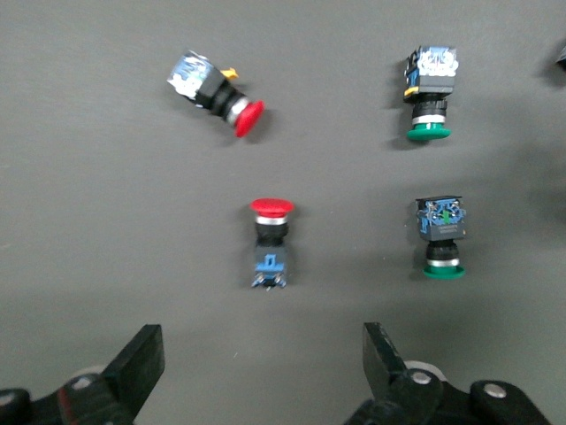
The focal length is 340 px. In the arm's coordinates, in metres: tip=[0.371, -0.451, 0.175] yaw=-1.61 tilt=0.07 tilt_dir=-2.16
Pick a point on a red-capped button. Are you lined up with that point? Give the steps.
Red-capped button: pixel (248, 117)
Going straight down, the gripper lands at: (264, 265)
Gap right in the picture ≈ -0.009 m
Gap up in the picture ≈ 0.129 m
Picture right, in the arm's axes = (cos(yaw), sin(yaw)) = (cos(-1.61), sin(-1.61)) = (-0.039, -0.999)
Picture up, in the arm's axes = (-sin(yaw), cos(yaw)) = (0.999, -0.039)
Move = gap right * picture right + gap up * picture up = -0.009 * (-0.039, -0.999) + 0.129 * (0.999, -0.039) = (0.129, 0.004) m
New position = tip + move = (0.371, -0.451) + (0.129, 0.004) = (0.500, -0.447) m
Distance to move = sqrt(0.129^2 + 0.004^2) = 0.129 m
Lined up (within 0.02 m)? 0.129 >= 0.02, so no
